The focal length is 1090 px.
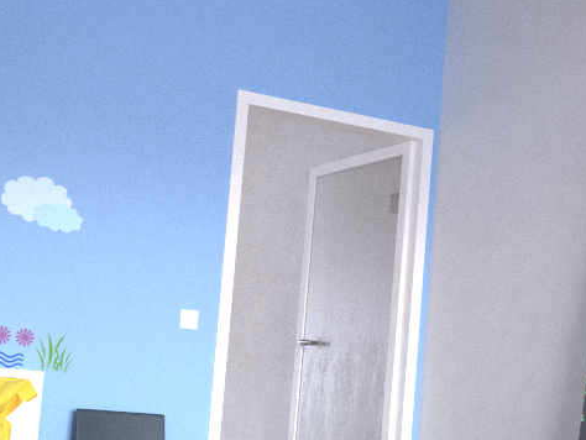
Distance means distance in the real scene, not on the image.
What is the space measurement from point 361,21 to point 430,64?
417 mm

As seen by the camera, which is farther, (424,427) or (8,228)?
(424,427)

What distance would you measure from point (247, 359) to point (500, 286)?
2.60m

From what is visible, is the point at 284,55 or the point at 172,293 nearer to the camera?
the point at 172,293

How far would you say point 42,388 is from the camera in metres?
4.38

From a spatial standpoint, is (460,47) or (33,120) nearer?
(33,120)

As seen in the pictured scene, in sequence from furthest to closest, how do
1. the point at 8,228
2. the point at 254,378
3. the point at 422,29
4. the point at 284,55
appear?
the point at 254,378 > the point at 422,29 > the point at 284,55 > the point at 8,228

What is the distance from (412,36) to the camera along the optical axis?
212 inches

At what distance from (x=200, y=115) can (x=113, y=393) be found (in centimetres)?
127

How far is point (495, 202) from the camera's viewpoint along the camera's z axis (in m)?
4.89

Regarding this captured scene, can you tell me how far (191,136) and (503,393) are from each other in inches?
68.4

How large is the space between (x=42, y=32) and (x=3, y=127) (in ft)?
1.44

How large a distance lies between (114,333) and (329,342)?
154cm

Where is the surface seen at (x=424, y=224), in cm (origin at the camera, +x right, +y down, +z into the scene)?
(63, 2, 528)

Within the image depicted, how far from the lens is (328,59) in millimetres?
5148

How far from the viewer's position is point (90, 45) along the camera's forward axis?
183 inches

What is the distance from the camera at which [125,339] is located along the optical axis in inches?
180

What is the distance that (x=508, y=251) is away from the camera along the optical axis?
4.75 meters

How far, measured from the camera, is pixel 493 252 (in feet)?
15.9

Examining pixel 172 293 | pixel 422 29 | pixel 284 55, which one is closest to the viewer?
pixel 172 293

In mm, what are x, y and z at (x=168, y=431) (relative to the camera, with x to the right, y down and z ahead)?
(-530, 904, 4601)

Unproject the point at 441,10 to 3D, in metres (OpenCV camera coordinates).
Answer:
(0.72, -1.01, 5.47)

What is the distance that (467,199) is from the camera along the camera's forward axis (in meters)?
5.08
